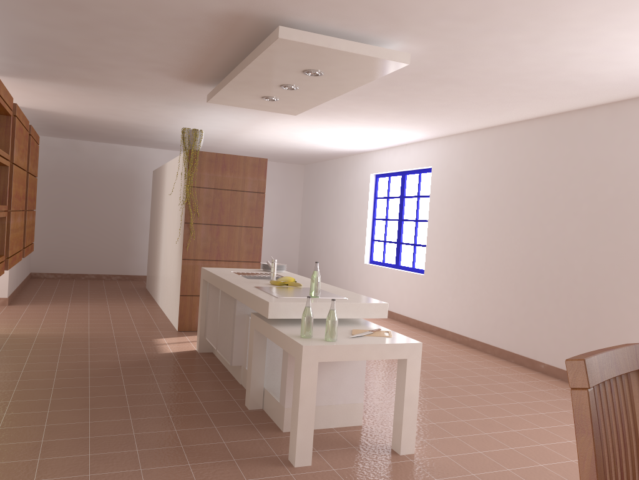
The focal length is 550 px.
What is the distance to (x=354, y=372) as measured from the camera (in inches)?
140

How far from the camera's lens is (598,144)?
4.89 metres

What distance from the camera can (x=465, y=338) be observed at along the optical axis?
642 cm

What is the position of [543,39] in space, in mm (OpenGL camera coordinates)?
(1366, 1221, -3379)

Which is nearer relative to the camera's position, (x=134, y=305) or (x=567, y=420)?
(x=567, y=420)

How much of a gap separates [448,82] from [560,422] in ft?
8.88

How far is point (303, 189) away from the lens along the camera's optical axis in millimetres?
11573

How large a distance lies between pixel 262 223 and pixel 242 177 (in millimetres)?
569

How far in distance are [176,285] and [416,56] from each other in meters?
3.83

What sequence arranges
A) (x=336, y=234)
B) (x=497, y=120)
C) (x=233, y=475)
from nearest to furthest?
(x=233, y=475) < (x=497, y=120) < (x=336, y=234)

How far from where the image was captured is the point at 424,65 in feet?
13.4

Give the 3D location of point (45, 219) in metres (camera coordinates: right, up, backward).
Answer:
(-4.83, 0.36, -9.78)

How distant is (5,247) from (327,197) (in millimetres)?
6886

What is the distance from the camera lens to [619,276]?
4.63 meters

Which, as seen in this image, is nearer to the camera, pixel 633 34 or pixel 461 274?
pixel 633 34

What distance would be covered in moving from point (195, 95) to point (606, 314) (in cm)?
436

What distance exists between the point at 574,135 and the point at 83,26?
4222 millimetres

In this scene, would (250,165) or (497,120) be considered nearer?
(497,120)

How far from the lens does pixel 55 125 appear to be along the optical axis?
837 cm

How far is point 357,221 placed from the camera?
30.1 feet

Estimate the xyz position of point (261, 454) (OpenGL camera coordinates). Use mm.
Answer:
(-321, -1178, -3041)

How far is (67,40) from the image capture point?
4.06 meters

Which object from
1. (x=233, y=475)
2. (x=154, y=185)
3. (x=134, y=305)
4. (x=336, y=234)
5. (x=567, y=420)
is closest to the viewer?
(x=233, y=475)
